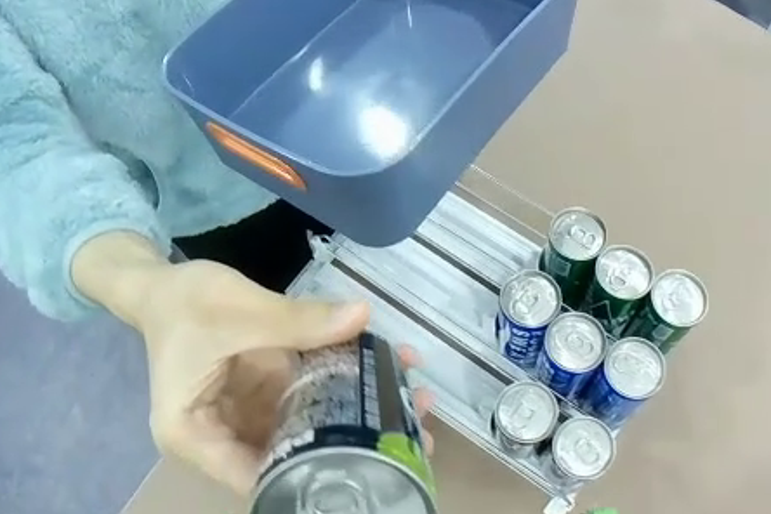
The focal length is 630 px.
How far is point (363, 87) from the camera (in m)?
0.462
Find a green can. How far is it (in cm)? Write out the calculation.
Location: (575, 238)
Endpoints: (546, 247), (592, 263)
Apparent span = sqrt((592 - 546)^2 + (263 - 247)^2) = 49 px
Physical span ≈ 4.3 cm
Distance = focal length * physical span / apparent span = 630 * 4.3 / 49 = 55.3 cm
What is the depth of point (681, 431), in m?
0.603
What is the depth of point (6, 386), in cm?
165.8
